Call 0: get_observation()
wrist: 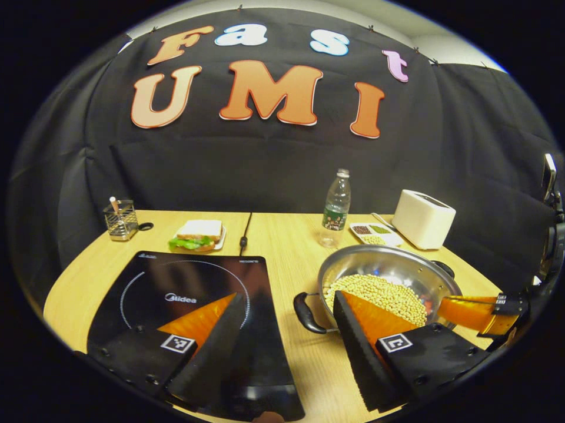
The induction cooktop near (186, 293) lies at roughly 9.2 inches from the camera.
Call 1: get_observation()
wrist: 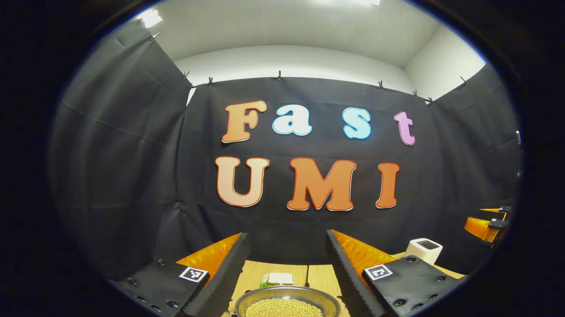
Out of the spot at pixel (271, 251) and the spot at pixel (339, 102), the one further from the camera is the spot at pixel (339, 102).
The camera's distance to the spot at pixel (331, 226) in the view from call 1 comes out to 27.7 inches.
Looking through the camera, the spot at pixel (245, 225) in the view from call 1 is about 31.2 inches away.
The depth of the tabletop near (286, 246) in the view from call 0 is 19.1 inches.
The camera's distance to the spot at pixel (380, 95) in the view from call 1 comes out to 31.6 inches.
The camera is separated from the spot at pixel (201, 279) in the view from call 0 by 10.7 inches.
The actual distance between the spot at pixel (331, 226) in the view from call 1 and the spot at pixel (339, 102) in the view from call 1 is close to 31.0 inches.
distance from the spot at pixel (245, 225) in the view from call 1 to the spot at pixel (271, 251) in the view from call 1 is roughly 8.8 inches
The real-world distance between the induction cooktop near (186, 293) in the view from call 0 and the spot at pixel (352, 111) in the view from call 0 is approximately 29.4 inches.
